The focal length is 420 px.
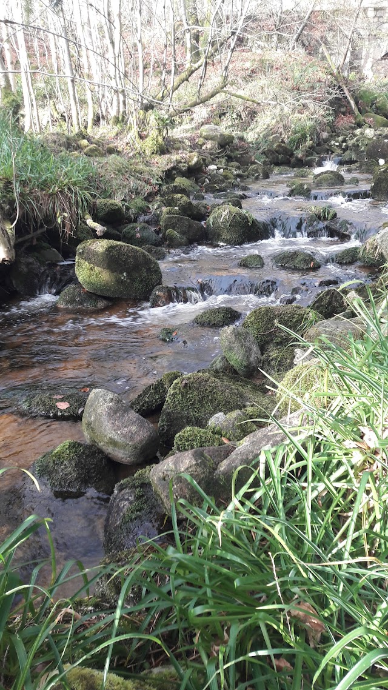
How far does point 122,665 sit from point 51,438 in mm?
2818

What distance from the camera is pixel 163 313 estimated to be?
23.0 ft

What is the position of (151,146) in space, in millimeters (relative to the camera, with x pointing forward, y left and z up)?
(13719, 1391, 6464)

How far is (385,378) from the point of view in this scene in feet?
5.55

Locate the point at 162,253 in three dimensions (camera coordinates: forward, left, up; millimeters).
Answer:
(9086, 686, 1967)

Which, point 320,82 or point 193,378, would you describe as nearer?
point 193,378

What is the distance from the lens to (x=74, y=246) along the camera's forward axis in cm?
850

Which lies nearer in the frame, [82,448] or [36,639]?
[36,639]

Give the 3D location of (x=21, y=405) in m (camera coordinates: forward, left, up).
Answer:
(4.34, 1.78, -0.62)

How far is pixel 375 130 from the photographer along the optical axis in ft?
66.2

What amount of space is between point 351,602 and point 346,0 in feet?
92.5

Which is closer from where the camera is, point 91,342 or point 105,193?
point 91,342

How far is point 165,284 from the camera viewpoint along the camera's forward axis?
307 inches

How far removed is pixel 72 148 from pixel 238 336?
34.8ft

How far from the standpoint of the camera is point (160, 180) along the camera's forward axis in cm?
1236

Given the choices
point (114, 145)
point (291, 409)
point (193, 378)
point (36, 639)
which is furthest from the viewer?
point (114, 145)

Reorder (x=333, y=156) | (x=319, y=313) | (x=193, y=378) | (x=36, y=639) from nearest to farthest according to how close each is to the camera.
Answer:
(x=36, y=639) < (x=193, y=378) < (x=319, y=313) < (x=333, y=156)

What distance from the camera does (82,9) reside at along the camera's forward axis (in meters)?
15.5

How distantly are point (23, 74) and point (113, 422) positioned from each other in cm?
1033

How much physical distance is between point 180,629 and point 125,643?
250 millimetres

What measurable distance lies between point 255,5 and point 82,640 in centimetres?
2162

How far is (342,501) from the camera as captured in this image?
1.51 meters

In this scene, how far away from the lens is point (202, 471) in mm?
2221
